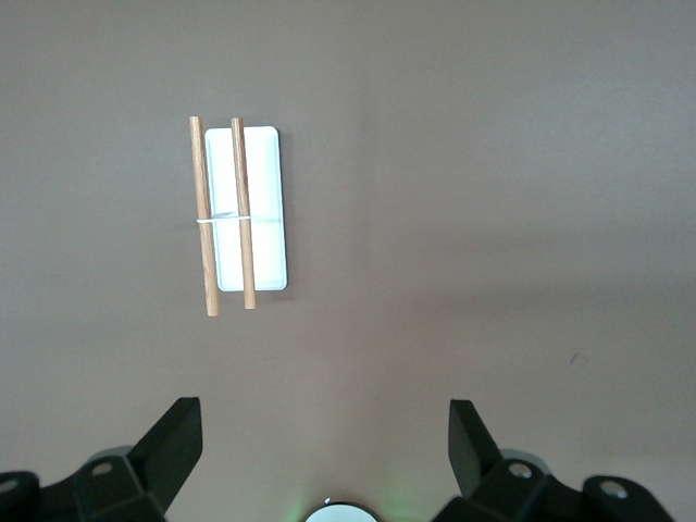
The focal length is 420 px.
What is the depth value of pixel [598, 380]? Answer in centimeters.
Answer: 66.4
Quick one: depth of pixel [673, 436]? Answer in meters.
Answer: 0.676
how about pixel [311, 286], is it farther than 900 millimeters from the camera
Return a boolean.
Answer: False
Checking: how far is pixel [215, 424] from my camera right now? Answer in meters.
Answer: 0.698
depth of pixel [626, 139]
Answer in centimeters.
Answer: 60.2
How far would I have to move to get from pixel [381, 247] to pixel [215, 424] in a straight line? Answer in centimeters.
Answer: 40.3
